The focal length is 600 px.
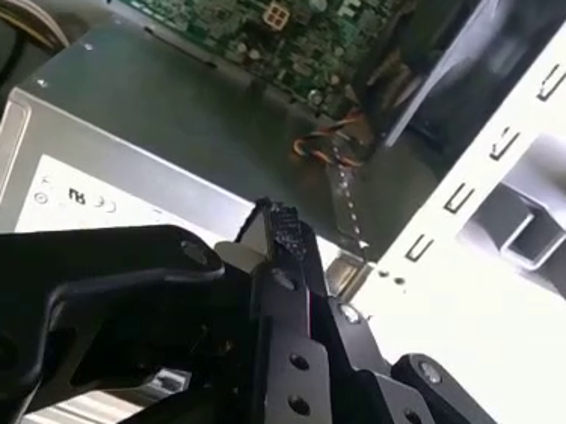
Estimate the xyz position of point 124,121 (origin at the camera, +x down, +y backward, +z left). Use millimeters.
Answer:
(-33, -221, 58)

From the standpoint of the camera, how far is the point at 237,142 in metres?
0.266

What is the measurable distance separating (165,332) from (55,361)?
0.073ft

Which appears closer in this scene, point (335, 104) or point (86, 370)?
point (86, 370)

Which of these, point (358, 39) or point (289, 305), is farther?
point (358, 39)

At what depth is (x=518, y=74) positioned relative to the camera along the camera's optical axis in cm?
18.9

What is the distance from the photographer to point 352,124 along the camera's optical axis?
319 mm

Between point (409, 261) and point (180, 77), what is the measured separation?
0.154 m

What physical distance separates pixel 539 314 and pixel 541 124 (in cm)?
28.6

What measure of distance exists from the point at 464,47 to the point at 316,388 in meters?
0.146

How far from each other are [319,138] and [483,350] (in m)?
0.241

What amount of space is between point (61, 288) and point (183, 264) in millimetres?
26

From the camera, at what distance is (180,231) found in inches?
4.53

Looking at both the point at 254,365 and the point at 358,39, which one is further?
the point at 358,39

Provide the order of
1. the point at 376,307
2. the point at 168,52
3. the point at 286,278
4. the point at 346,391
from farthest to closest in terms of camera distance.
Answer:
the point at 168,52
the point at 376,307
the point at 286,278
the point at 346,391

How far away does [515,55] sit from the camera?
0.642ft

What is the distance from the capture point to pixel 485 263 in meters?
0.414

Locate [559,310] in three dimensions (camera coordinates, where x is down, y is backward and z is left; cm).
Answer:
(7.2, -43.6, -20.1)

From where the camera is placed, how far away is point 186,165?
0.715ft

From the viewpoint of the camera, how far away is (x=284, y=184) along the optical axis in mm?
252

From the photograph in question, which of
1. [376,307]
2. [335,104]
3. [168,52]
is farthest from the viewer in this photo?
[335,104]

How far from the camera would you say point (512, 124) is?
7.56 inches

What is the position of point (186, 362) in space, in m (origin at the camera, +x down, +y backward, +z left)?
(0.029, -0.111, 0.018)
